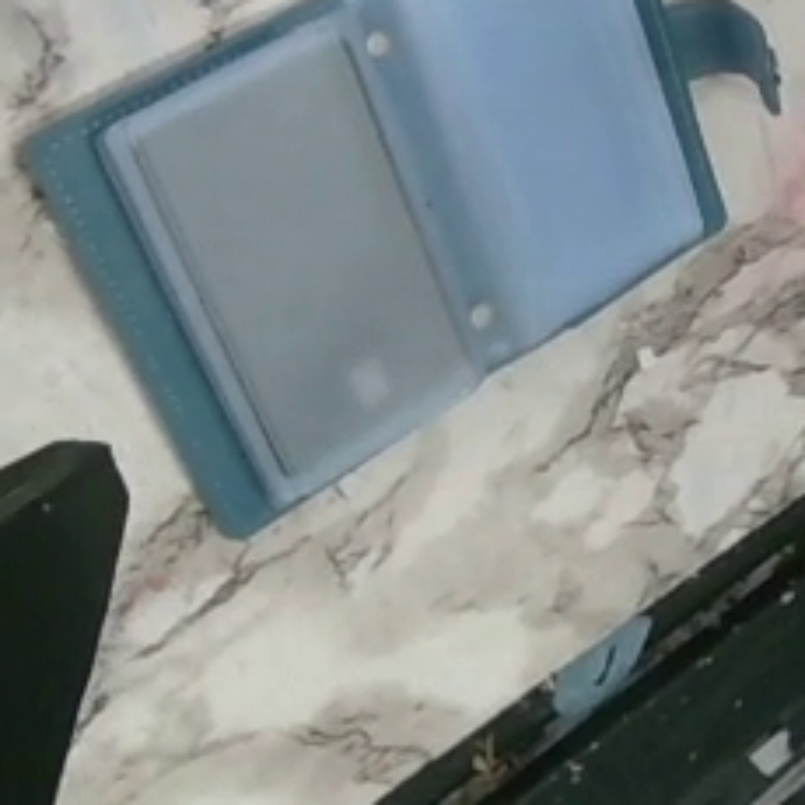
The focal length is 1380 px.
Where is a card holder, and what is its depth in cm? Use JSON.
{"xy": [362, 201], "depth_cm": 30.7}
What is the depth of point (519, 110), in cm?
32.7
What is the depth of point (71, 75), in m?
0.276
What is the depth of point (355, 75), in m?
0.300
